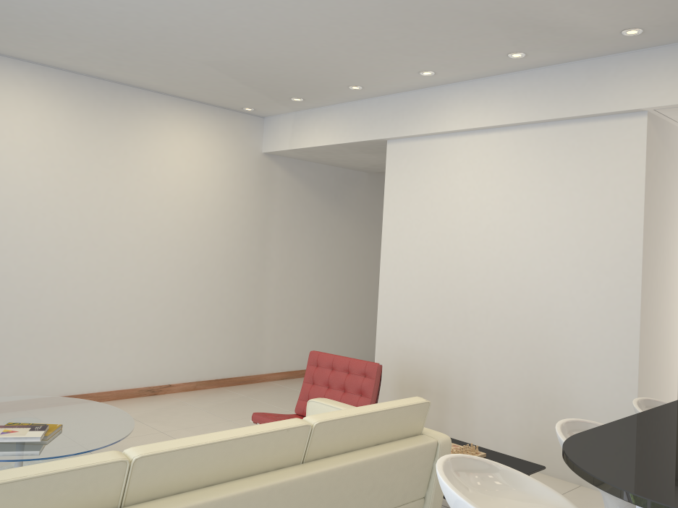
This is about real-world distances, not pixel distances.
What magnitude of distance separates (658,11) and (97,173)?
5013 millimetres

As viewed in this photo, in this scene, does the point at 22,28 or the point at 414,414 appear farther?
the point at 22,28

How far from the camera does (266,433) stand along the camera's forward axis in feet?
8.10

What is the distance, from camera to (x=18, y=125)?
5.74m

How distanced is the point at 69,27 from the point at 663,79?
4347mm

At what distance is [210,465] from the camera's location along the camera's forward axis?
7.63 ft

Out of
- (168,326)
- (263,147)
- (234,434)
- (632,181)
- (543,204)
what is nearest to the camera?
(234,434)

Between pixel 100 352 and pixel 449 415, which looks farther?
pixel 100 352

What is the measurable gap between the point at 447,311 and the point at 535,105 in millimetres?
1924

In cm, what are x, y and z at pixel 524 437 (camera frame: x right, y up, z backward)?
(147, -145, -517)

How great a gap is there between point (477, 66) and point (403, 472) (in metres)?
3.41

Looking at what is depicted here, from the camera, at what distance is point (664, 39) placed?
429 cm

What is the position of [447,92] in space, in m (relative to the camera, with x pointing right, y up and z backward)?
(0.98, 1.47, -5.72)

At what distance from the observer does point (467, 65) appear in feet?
16.8

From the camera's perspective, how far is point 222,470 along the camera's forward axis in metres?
2.38

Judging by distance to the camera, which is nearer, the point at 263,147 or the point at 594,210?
the point at 594,210

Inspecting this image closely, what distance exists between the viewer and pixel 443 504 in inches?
170

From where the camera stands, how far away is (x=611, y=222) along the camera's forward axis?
472 centimetres

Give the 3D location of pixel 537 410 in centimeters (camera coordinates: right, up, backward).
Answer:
(156, -123, -510)

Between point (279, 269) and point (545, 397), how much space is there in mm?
3819

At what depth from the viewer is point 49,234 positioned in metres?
5.98

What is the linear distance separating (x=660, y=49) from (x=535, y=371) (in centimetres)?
256

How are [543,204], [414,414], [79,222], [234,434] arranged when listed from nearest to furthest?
[234,434]
[414,414]
[543,204]
[79,222]
